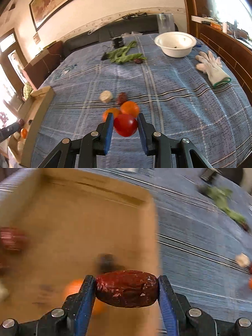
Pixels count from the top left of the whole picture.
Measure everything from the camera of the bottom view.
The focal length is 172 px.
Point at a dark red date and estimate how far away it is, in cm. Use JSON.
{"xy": [126, 291], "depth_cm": 10.2}
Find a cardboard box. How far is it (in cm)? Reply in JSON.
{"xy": [149, 228], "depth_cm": 24.1}
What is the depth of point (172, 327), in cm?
7.2
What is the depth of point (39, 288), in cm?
16.1
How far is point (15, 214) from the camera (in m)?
0.212
